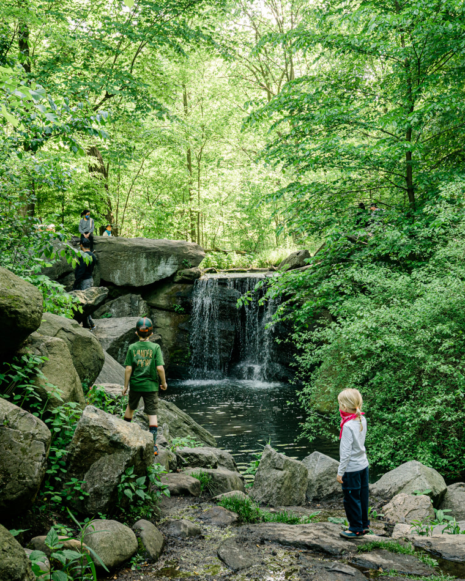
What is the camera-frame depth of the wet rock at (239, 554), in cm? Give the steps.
Edges: (225, 540), (251, 566)
Physical size across the line of sight ≈ 29.7 cm
Size in pixels = √((251 − 225)² + (566 − 540)²) = 37 px
Focal length ≈ 430 px
Depth = focal length × physical size / size in pixels = 430 × 29.7 / 37 = 345.2 cm
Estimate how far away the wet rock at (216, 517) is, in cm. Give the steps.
Edges: (200, 513), (237, 520)
Physical size across the line of sight ≈ 37.7 cm
Size in pixels = √((237 − 200)² + (520 − 513)²) = 38 px
Depth = focal length × physical size / size in pixels = 430 × 37.7 / 38 = 426.6 cm
